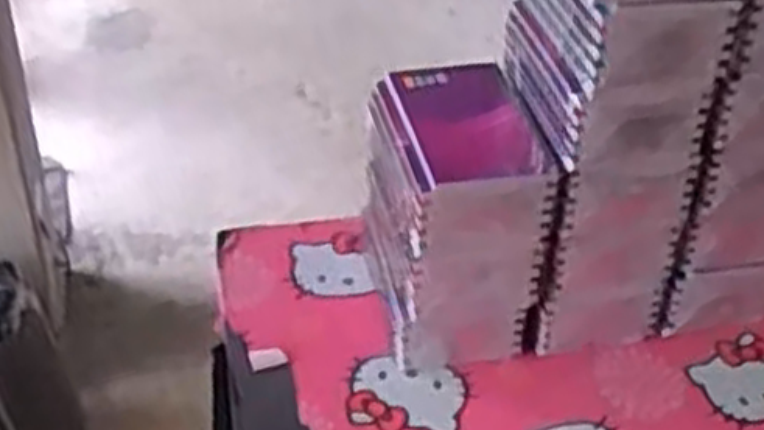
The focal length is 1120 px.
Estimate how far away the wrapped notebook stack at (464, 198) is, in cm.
77.5
